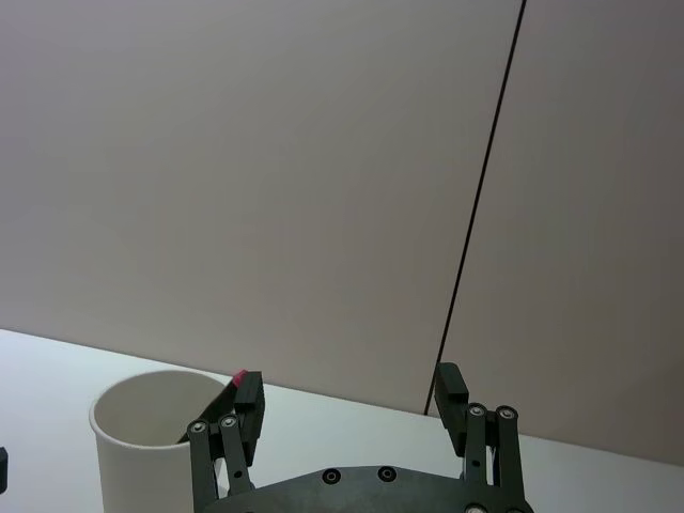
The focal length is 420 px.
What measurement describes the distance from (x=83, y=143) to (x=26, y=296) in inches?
8.31

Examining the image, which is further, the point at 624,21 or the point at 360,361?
the point at 360,361

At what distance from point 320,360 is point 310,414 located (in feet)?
0.206

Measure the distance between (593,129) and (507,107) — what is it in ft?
0.283

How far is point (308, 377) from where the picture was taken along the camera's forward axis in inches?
20.15

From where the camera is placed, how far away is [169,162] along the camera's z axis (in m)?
0.466

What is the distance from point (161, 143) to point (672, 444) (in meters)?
0.670

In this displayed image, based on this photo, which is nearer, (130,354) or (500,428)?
(500,428)

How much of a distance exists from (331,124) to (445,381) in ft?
1.122

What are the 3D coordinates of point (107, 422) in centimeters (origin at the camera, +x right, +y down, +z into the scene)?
(-14.7, 10.5, 26.4)

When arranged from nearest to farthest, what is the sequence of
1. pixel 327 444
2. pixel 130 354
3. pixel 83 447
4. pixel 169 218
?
pixel 83 447 → pixel 327 444 → pixel 169 218 → pixel 130 354

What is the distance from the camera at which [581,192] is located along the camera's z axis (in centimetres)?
42.4

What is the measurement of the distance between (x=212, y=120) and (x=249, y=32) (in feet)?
0.315

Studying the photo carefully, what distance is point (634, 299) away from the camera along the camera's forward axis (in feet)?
1.456

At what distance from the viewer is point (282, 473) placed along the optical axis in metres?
0.381

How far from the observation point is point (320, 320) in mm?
492

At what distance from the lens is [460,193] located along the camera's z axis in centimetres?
44.1

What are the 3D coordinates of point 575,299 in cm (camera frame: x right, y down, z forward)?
(25.5, 4.6, 45.2)

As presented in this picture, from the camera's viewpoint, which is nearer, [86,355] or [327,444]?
[327,444]

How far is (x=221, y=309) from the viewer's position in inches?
19.78

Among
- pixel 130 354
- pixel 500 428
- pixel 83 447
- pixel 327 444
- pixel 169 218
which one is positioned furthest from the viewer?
pixel 130 354

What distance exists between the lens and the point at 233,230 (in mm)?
477

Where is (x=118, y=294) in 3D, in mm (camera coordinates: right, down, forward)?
(-270, 46, 511)
